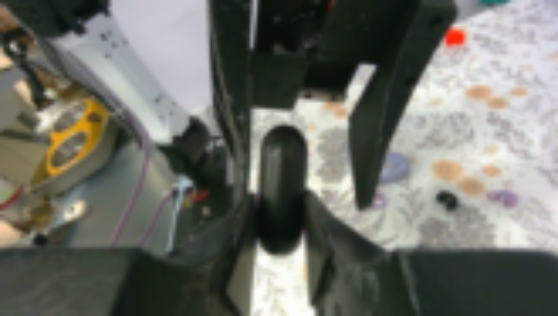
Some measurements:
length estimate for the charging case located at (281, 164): 6 cm
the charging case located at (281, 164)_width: 2 cm
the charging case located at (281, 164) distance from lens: 14 cm
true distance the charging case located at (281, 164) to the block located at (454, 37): 65 cm
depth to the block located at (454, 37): 60 cm
